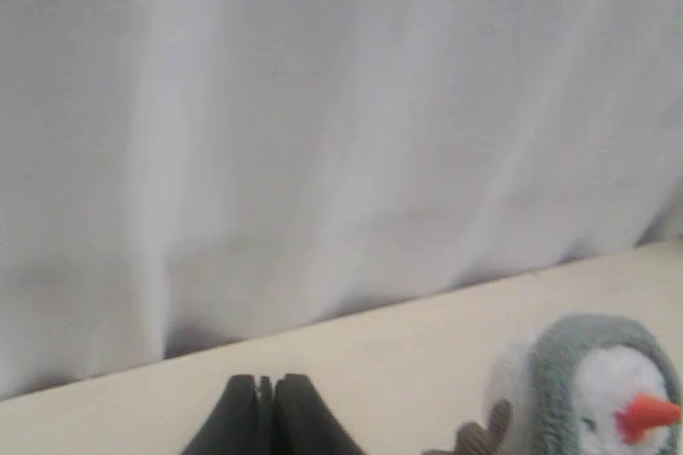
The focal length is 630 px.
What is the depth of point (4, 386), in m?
0.496
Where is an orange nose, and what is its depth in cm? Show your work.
Position in the image: (647, 411)
Edges: (619, 428), (669, 402)
Apparent span = √((669 − 619)² + (428 − 402)²) = 56 px
Physical span ≈ 3.1 cm
Distance from the camera = focal length × physical span / apparent span = 630 × 3.1 / 56 = 34.9 cm
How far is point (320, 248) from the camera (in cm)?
56.7
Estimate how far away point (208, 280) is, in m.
0.526
